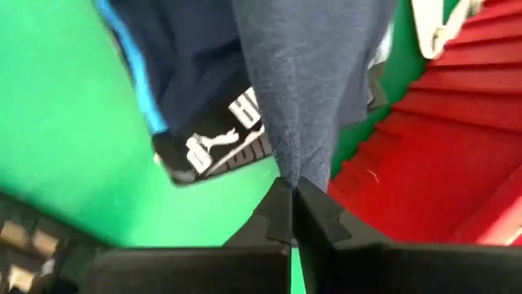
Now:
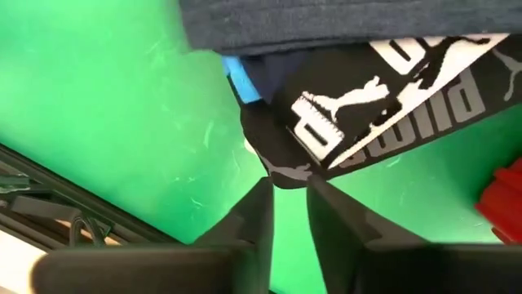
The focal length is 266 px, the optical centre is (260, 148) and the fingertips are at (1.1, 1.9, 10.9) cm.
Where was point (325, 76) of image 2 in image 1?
[206, 124]
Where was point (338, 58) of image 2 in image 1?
[213, 115]
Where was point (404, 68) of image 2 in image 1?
[249, 124]
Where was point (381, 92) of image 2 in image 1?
[235, 138]
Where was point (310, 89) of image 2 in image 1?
[197, 131]
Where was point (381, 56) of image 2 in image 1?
[235, 117]
